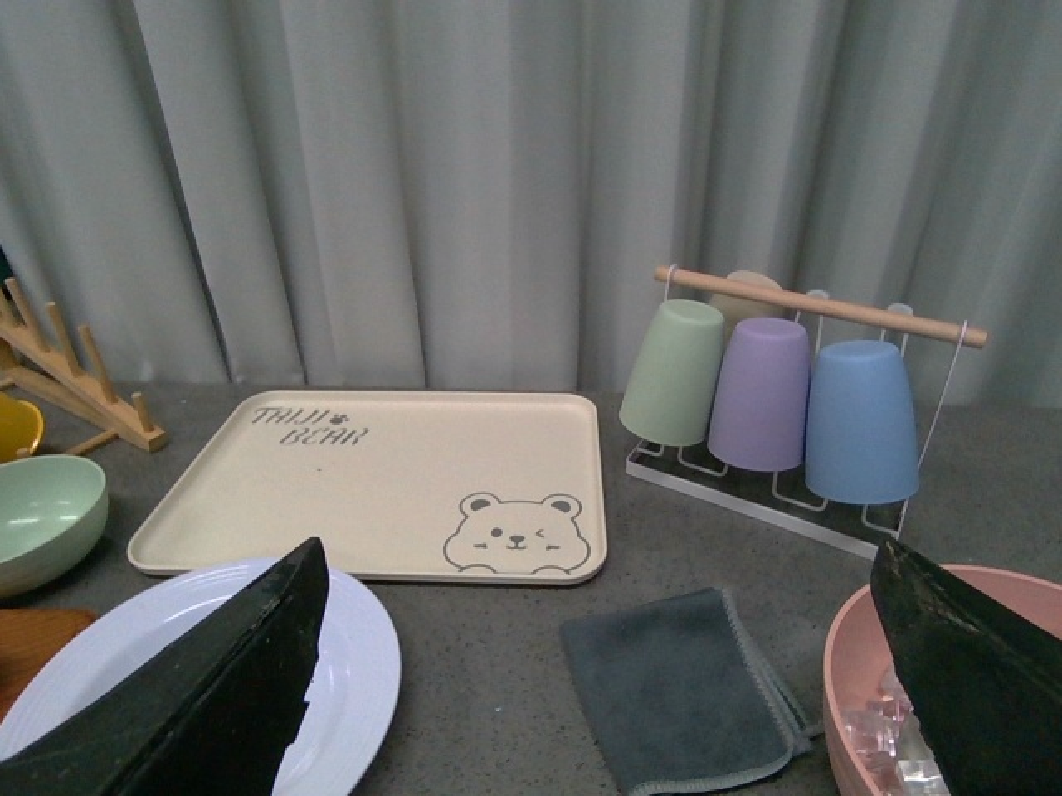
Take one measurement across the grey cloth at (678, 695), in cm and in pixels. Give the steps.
Actual size ≈ 12.1 cm
Opposite edges: (590, 725), (770, 665)
Size in the image = √((770 − 590)² + (725 − 665)²) = 190 px
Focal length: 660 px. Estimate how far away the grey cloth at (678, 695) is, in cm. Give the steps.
Distance = focal length × actual size / size in the image = 660 × 12.1 / 190 = 42.0 cm
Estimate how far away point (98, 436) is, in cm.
67.4
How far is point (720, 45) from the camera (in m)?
0.601
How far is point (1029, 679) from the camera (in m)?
0.072
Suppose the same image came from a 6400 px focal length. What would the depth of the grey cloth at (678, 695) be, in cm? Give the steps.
Distance = focal length × actual size / size in the image = 6400 × 12.1 / 190 = 407.6 cm
